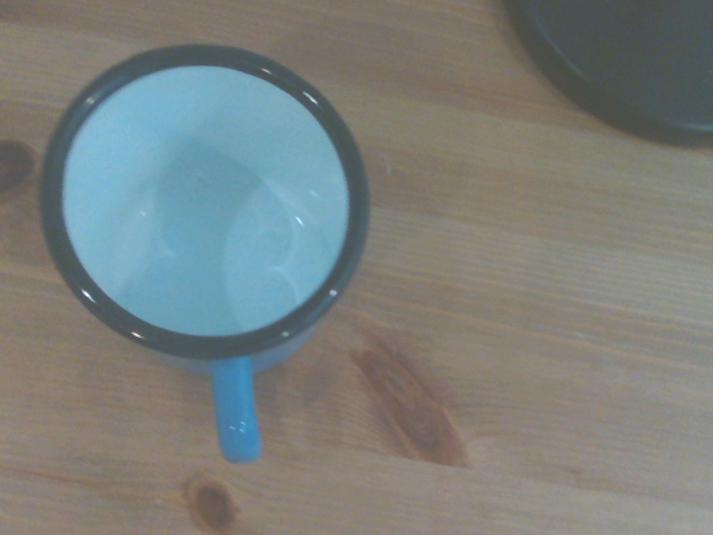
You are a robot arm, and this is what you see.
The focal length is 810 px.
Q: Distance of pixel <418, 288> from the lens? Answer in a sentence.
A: The distance from the camera to pixel <418, 288> is 31.3 centimetres.
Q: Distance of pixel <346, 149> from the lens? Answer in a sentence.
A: The distance from the camera to pixel <346, 149> is 24.0 centimetres.
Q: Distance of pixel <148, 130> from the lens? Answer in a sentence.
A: The distance from the camera to pixel <148, 130> is 26.6 centimetres.
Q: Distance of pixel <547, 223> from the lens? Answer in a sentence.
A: The distance from the camera to pixel <547, 223> is 32.5 centimetres.
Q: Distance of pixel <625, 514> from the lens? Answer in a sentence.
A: The distance from the camera to pixel <625, 514> is 29.8 centimetres.
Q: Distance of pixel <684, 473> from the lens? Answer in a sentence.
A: The distance from the camera to pixel <684, 473> is 30.4 centimetres.
